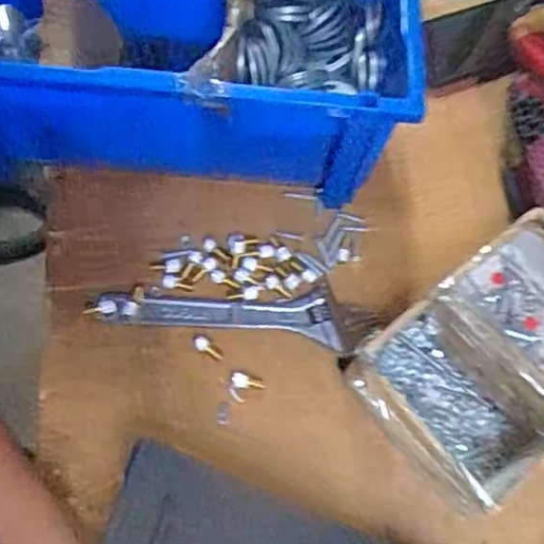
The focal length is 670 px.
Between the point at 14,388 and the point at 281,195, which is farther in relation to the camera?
the point at 281,195

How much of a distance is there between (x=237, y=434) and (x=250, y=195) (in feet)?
0.72

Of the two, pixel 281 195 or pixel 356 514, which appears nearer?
pixel 356 514

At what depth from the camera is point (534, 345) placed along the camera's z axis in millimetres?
620

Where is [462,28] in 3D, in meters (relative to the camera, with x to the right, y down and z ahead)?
(0.214, -0.274, 0.745)

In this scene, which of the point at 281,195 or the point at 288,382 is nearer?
the point at 288,382

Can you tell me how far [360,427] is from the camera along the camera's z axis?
57.7 cm

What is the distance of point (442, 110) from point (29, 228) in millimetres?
434

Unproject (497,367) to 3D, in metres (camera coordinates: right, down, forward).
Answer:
(0.177, 0.074, 0.538)

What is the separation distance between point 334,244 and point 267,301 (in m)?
0.08

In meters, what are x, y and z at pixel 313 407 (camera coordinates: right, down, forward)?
(0.035, 0.115, 0.582)

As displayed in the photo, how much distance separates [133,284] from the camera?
60.6 centimetres

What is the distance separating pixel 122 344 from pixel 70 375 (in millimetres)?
50

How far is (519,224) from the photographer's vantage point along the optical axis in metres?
0.58

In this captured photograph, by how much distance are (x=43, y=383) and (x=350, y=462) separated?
26.7 cm

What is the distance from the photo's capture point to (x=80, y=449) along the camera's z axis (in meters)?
0.57

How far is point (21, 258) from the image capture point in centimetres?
60.6

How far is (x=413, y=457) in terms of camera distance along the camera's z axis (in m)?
0.53

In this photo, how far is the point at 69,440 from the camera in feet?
1.88

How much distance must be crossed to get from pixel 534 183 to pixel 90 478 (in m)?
0.47

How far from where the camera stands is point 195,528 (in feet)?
1.45
